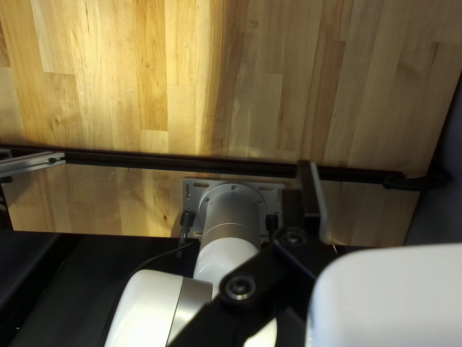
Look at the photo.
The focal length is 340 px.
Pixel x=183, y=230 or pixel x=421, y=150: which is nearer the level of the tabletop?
pixel x=421, y=150
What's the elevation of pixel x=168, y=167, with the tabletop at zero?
1.6 centimetres
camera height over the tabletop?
56.2 centimetres
